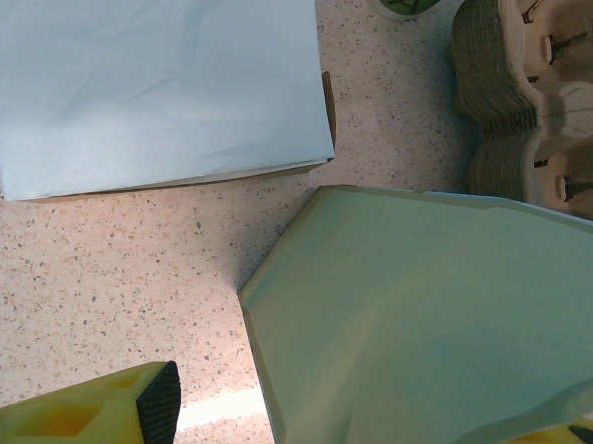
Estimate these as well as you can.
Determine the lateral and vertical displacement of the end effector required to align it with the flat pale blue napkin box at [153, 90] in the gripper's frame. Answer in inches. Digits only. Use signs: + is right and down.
(-3.0, -1.8)
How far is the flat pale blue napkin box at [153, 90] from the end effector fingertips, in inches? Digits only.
8.0
